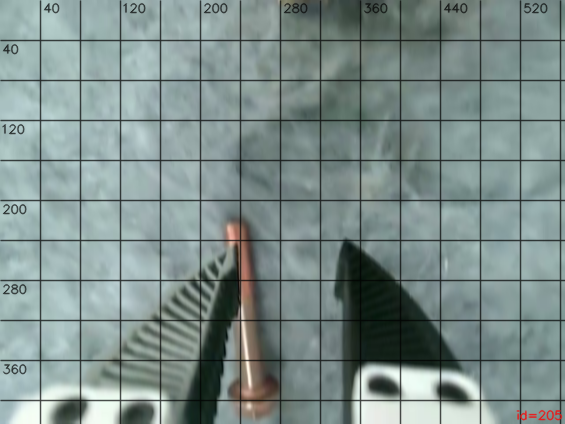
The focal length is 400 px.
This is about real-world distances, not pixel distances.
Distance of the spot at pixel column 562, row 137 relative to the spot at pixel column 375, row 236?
Roughly 78mm.
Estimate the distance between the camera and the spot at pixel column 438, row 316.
Roughly 157mm.
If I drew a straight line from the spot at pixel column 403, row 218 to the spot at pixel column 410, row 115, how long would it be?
Roughly 37mm.
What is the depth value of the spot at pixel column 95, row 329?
Roughly 149mm.
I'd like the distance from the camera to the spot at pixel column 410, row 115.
Roughly 142mm.
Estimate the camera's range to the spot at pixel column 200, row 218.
Roughly 144mm.
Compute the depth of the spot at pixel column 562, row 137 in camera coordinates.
Roughly 147mm.
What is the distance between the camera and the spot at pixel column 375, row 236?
Roughly 149mm.
